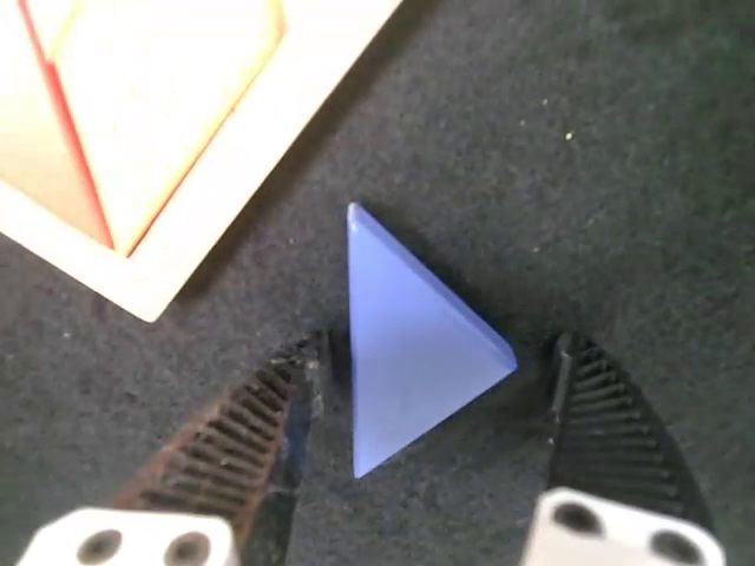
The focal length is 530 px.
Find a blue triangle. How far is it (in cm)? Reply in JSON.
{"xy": [426, 354], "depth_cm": 11.0}
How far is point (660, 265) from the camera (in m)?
0.107
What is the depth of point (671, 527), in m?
0.071
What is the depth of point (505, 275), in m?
0.109
